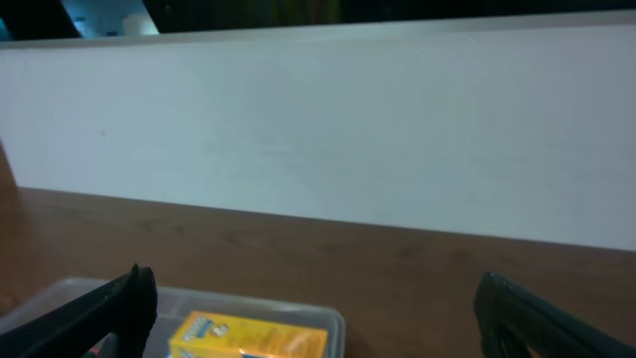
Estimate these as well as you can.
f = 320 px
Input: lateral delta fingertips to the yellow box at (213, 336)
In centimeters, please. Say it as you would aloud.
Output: left nine centimetres
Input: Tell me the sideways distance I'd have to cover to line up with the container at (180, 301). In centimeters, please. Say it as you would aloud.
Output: left fourteen centimetres
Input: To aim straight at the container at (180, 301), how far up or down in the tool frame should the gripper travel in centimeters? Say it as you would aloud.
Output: down eighteen centimetres
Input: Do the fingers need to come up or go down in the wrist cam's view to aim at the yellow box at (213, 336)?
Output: down
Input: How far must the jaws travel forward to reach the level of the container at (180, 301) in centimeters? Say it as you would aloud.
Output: eighteen centimetres
